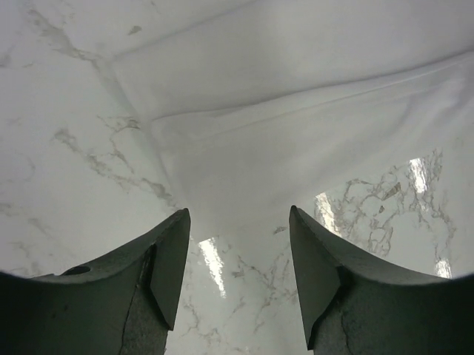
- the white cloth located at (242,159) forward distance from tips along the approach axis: 112 mm
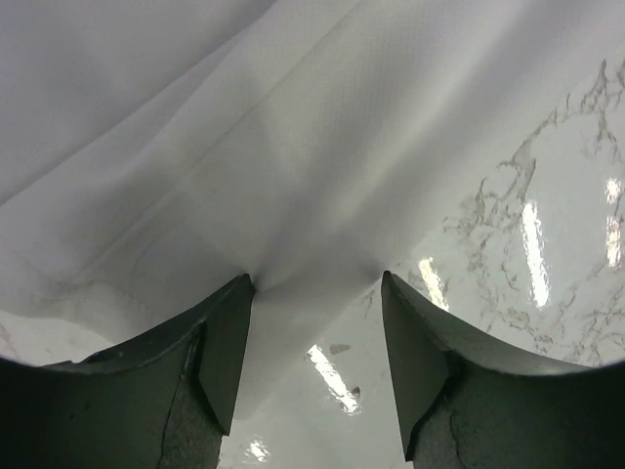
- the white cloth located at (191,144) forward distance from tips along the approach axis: 22 mm
